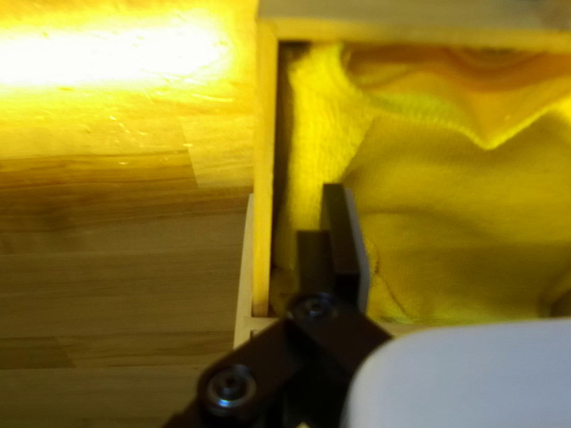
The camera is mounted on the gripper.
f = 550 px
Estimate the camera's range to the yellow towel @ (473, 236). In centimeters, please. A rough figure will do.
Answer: 21 cm
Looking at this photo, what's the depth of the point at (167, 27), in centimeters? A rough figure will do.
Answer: 22 cm
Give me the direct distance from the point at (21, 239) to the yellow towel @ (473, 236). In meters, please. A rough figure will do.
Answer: 0.25 m
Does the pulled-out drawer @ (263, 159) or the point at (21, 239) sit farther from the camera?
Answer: the point at (21, 239)
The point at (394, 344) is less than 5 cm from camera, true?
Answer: no
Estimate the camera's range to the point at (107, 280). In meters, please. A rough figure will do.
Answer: 0.34 m
